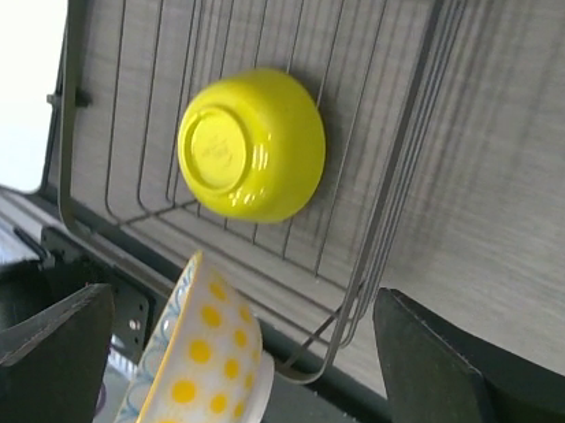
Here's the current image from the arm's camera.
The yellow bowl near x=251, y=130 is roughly 4 inches across.
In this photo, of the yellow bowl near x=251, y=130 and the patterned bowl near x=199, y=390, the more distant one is the yellow bowl.
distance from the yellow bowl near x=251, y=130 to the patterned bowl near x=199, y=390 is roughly 7 inches
